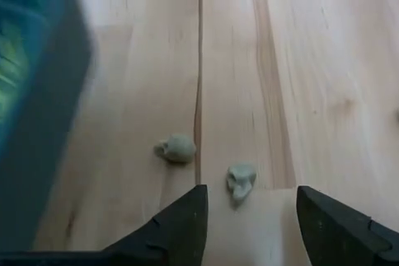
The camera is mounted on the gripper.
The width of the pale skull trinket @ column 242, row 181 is 12 millimeters.
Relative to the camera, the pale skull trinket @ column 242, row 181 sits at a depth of 118 millimeters.
